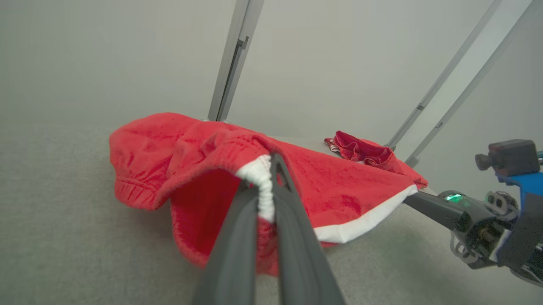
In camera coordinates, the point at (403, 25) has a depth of 76.6 cm.
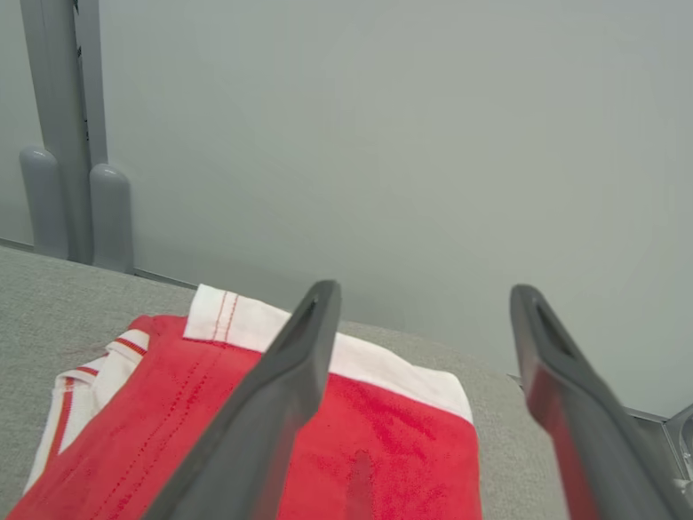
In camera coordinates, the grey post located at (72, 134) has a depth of 51.2 cm.
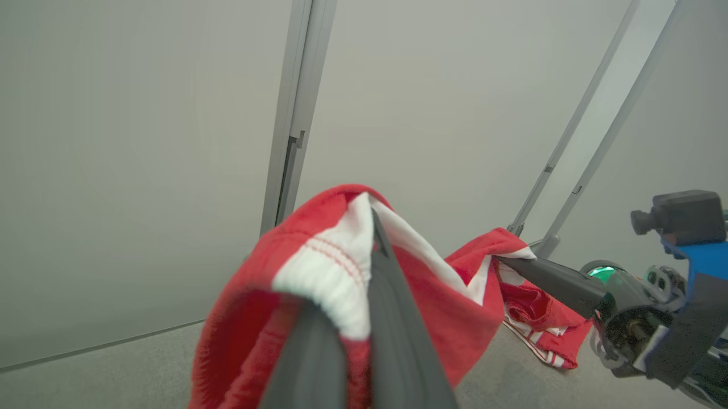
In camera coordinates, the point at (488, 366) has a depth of 31.6 cm.
